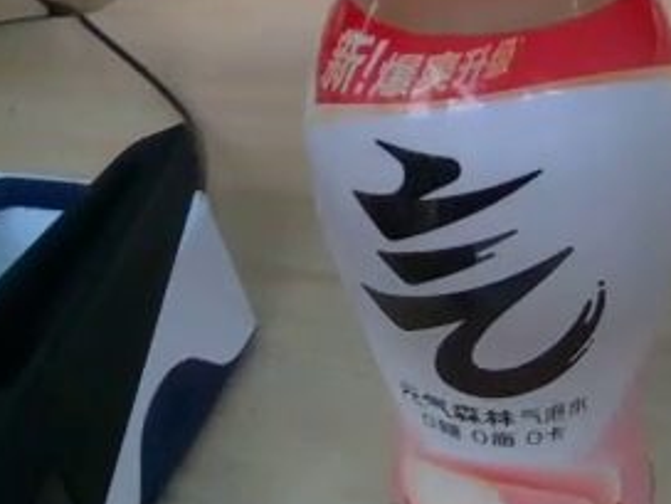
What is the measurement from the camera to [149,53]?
0.447 m

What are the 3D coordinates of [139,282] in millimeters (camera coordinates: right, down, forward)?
(-23, 4, 103)

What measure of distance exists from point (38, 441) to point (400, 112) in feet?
0.188

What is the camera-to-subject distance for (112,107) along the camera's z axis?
41.9 cm

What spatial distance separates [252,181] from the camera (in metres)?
0.345

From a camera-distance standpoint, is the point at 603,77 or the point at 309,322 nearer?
the point at 603,77

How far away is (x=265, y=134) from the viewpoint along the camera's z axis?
36.9 centimetres

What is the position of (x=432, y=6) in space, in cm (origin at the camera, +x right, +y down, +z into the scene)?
(1.3, -3.4, 10.8)

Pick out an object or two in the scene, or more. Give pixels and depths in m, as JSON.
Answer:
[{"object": "bottle", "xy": [497, 58], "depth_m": 0.104}, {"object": "glossy label", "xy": [497, 305], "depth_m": 0.121}]

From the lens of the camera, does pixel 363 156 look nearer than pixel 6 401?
No

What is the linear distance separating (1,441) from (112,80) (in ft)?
1.270

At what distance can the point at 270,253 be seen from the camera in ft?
1.020

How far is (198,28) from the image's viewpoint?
1.477 feet

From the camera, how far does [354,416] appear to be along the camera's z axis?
0.253 m

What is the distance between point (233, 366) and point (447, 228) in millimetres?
176

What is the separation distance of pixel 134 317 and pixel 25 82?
395 mm

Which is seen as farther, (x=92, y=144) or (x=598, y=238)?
(x=92, y=144)

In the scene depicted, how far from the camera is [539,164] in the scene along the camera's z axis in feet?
0.350
